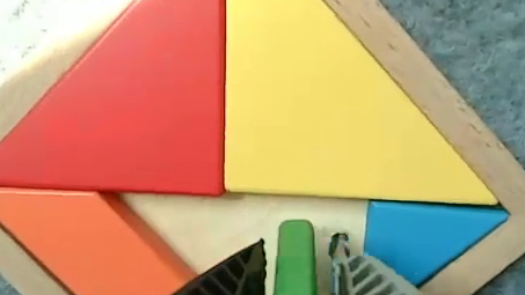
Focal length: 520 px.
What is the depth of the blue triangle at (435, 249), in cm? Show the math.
Actual span: about 1.8 cm
Opposite edges: (434, 274), (437, 205)
Span in the image = sqrt((437 - 434)^2 + (274 - 205)^2) = 69 px
Distance = focal length * actual span / span in the image = 520 * 1.8 / 69 = 13.6 cm
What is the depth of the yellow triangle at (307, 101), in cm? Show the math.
Actual span: about 4.6 cm
Opposite edges: (224, 174), (366, 50)
Span in the image = sqrt((366 - 224)^2 + (174 - 50)^2) = 189 px
Distance = focal length * actual span / span in the image = 520 * 4.6 / 189 = 12.7 cm
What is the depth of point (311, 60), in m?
0.12
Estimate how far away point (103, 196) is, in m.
0.14
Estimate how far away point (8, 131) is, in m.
0.14
